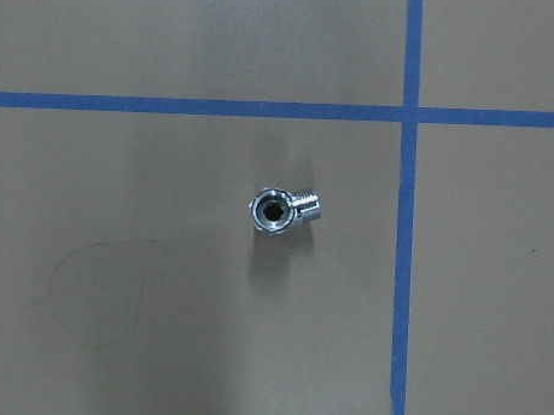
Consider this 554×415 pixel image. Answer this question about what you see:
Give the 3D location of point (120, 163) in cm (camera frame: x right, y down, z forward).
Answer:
(-10.4, -2.9, 36.3)

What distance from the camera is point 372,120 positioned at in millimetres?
370

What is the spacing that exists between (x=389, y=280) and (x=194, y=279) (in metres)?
0.126

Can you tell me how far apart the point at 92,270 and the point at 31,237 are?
0.152 ft

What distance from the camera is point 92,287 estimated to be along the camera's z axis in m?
0.358

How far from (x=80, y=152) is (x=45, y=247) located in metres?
0.067

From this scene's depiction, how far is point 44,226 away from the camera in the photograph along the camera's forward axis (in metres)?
0.359

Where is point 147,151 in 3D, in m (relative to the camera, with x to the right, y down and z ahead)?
(-0.085, -0.037, 0.364)

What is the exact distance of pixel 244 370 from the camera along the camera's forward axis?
35.8 cm

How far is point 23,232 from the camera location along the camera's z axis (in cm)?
35.8

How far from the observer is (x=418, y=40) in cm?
37.4

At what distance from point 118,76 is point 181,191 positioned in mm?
87

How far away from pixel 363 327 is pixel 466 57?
0.612ft

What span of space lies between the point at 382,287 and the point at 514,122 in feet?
0.446

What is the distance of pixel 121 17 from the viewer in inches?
14.50

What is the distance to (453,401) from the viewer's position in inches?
14.23

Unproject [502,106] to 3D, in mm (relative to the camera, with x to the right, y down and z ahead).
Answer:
(144, -64, 373)

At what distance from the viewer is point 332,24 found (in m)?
0.373
